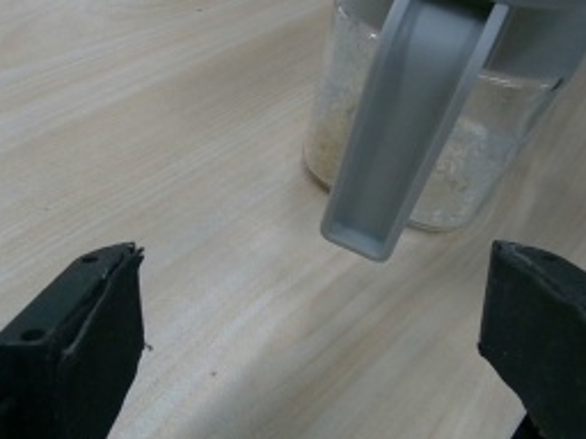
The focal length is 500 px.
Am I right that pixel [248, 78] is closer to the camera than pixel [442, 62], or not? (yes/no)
No.
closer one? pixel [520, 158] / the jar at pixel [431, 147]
The jar at pixel [431, 147].
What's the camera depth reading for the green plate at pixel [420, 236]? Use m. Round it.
Not in this picture.
